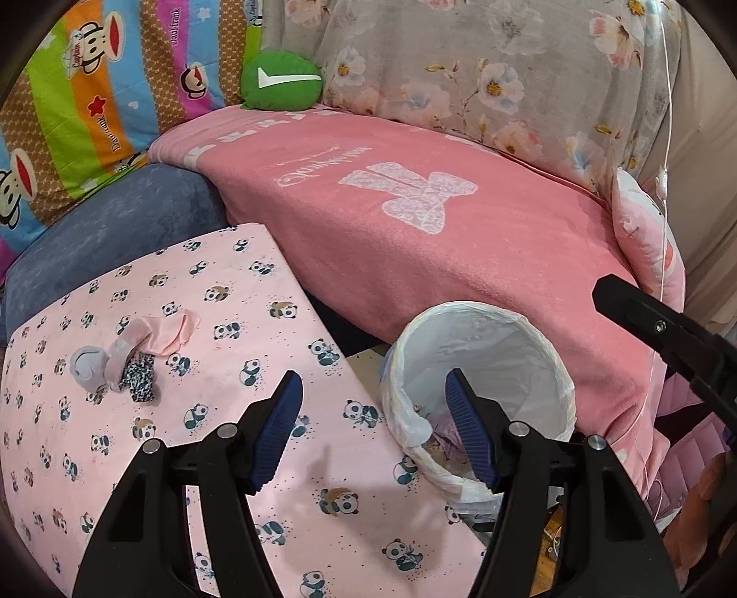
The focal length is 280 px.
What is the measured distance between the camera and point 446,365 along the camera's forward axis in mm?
447

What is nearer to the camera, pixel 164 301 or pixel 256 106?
pixel 164 301

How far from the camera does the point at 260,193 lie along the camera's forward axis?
49.6cm

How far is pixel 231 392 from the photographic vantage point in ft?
0.839

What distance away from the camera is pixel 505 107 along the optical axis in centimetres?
67.1

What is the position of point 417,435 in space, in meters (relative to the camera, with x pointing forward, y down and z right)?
(0.238, 0.123, 0.039)

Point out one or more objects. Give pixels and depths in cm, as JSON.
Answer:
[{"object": "green cushion", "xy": [281, 81], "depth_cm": 83.0}, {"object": "trash bin", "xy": [484, 350], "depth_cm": 40.7}]

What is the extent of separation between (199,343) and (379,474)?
244 mm

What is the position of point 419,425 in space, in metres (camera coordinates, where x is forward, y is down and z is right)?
(0.245, 0.116, 0.041)

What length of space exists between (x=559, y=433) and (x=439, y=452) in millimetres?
191

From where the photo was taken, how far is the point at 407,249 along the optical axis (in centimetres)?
40.7

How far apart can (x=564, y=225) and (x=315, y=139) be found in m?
0.654

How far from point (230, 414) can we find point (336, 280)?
0.324m

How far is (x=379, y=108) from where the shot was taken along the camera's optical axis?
3.021 ft

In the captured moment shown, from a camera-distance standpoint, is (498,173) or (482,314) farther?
(498,173)

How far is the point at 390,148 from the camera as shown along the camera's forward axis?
2.167 ft

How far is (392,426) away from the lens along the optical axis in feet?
0.821

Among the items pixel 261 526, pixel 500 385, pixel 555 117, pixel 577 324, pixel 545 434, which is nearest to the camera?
pixel 261 526
